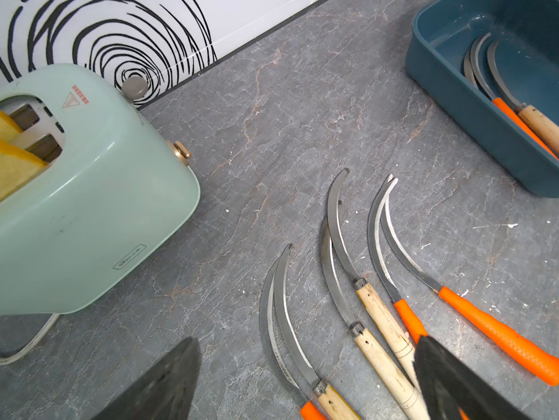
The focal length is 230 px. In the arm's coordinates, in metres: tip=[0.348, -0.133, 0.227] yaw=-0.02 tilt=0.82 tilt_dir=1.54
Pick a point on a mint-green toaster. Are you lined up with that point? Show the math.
Mint-green toaster: at (60, 241)
Where the gripper would land if it went straight down: (304, 315)
Error right in the image ~ -0.213 m
Error up in the image ~ 0.064 m
Image right, in the arm's axes = (cos(yaw), sin(yaw)) = (cos(-0.02), sin(-0.02)) = (1.000, -0.020)
Image up, in the arm's axes = (-sin(yaw), cos(yaw)) = (0.020, 1.000)
Move = error right * image right + error up * image up = -0.213 * (1.000, -0.020) + 0.064 * (0.020, 1.000) = (-0.212, 0.068) m
New position = tip + move = (0.348, -0.133) + (-0.212, 0.068) = (0.136, -0.065) m
Distance to move = sqrt((-0.212)**2 + 0.068**2) = 0.223 m
Lined up (within 0.02 m)? 0.223 >= 0.02, so no
